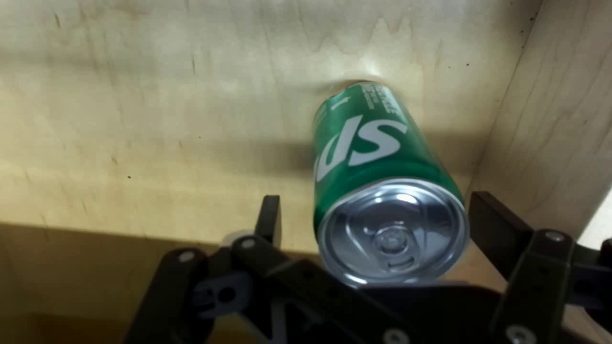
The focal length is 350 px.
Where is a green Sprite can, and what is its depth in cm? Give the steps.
Location: (392, 230)
Endpoints: (315, 188), (450, 176)
Size in pixels = sqrt((450 - 315)^2 + (188 - 176)^2) = 136 px
True size ≈ 4.9 cm
Depth = focal length * true size / size in pixels = 350 * 4.9 / 136 = 12.6 cm
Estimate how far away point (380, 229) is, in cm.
12.4
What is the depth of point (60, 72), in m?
0.20
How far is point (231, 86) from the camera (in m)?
0.21
